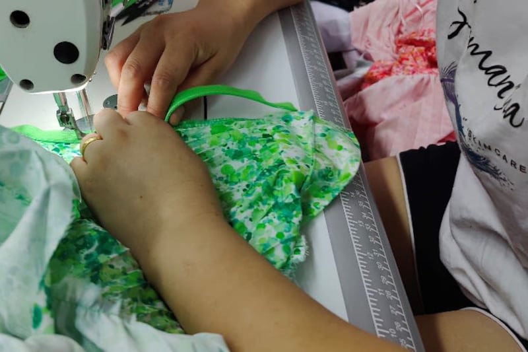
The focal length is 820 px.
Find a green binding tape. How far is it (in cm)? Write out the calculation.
Position in the image: (222, 91)
Edges: (174, 98), (297, 109)
Apparent size = sqrt((297 - 174)^2 + (109 - 98)^2) = 123 px
Actual size ≈ 10.5 cm
Distance = focal length * actual size / apparent size = 820 * 10.5 / 123 = 70.0 cm
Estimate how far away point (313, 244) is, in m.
0.606
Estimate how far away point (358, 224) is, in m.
0.624
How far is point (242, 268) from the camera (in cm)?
55.6
